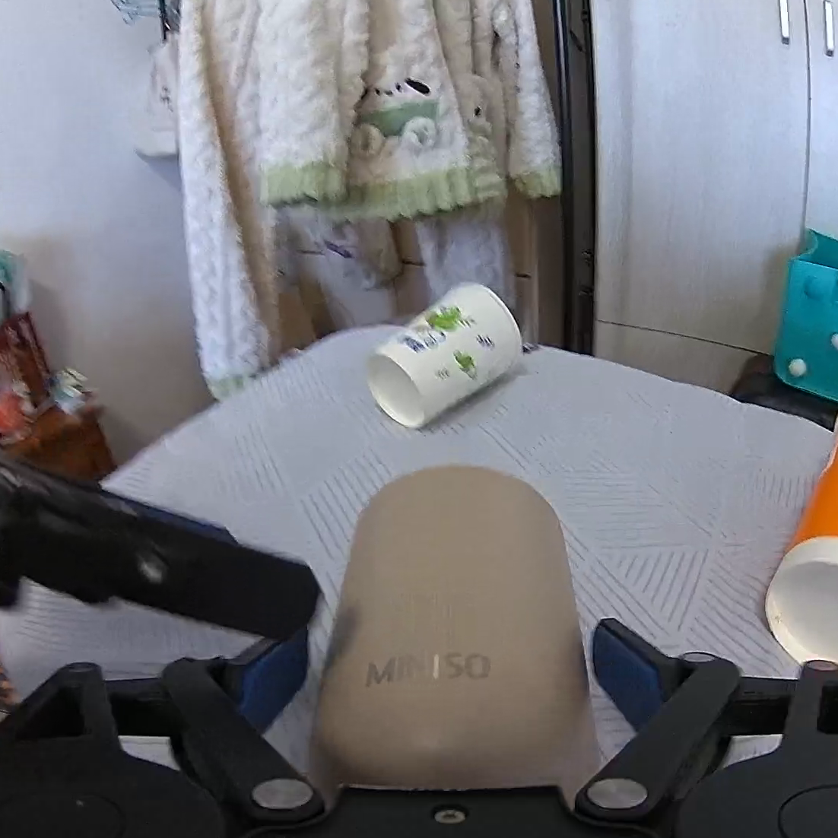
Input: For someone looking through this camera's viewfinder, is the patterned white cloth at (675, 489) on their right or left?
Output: right
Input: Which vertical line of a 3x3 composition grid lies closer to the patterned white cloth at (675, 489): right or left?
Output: right
